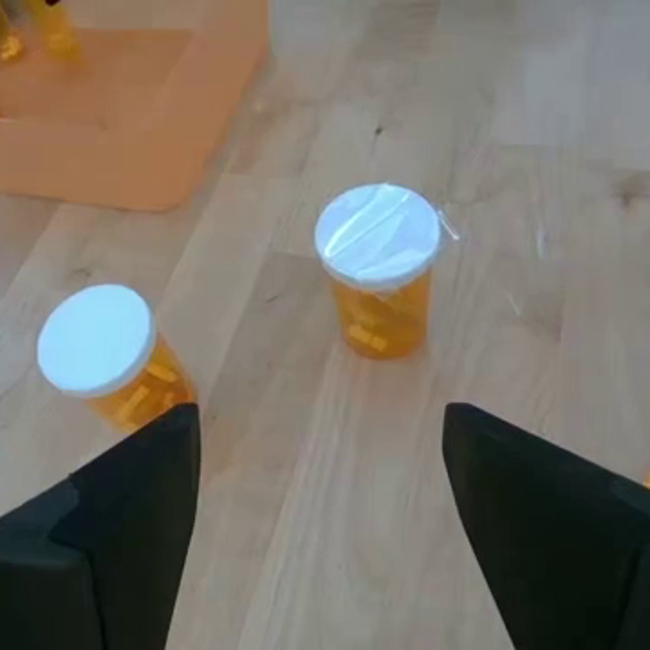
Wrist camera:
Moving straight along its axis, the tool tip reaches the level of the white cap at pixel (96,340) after 10.1 cm.
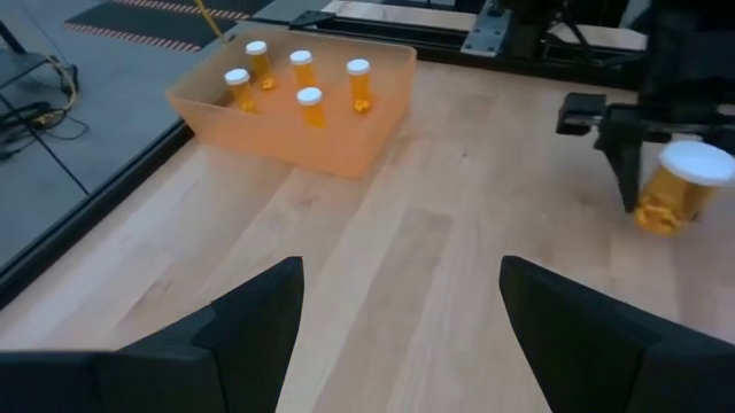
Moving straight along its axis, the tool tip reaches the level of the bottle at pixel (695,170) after 16.6 cm.
